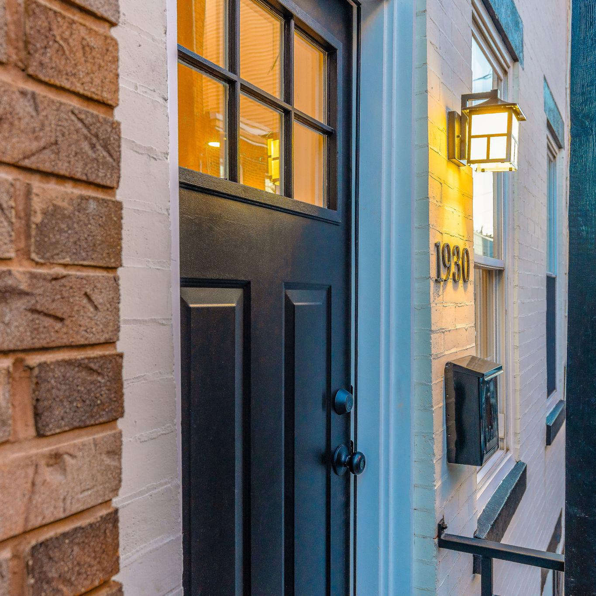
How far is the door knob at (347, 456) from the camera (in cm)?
141.6
